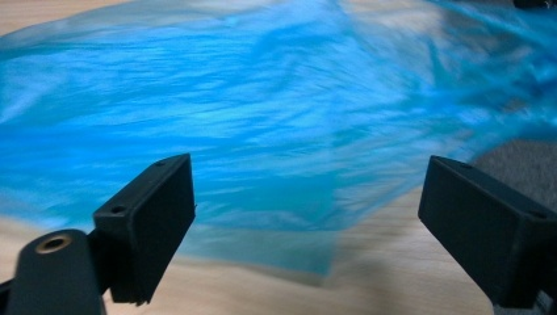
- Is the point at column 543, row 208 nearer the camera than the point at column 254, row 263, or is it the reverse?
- The point at column 543, row 208
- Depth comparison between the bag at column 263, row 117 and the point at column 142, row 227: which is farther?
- The bag at column 263, row 117
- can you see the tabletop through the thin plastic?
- yes, partly
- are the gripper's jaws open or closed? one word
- open
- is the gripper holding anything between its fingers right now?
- no, nothing
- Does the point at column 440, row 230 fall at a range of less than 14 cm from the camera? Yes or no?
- Yes
